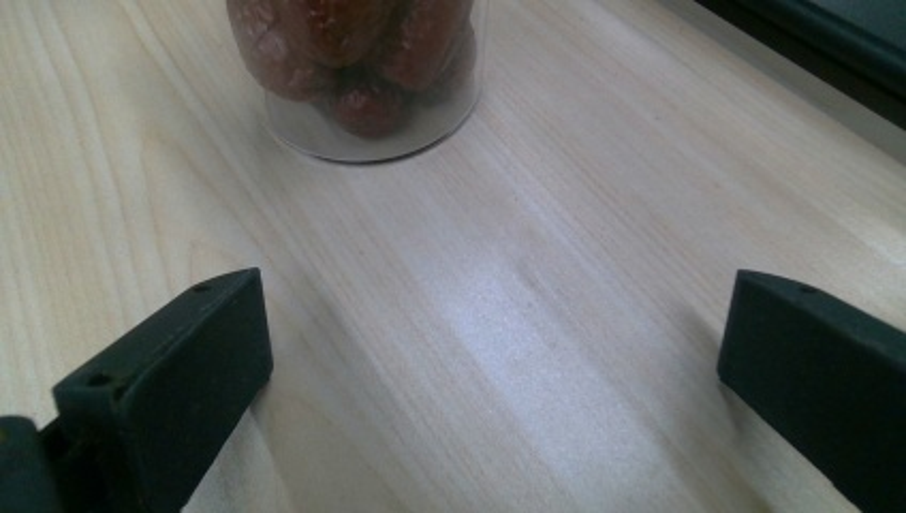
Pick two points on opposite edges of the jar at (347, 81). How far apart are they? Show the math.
Actual span ≈ 5.4 cm
Edge pixels: (259, 81), (479, 81)
Apparent span = 479 − 259 = 220 px
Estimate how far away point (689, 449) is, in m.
0.089
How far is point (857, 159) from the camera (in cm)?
12.1
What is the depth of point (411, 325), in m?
0.100
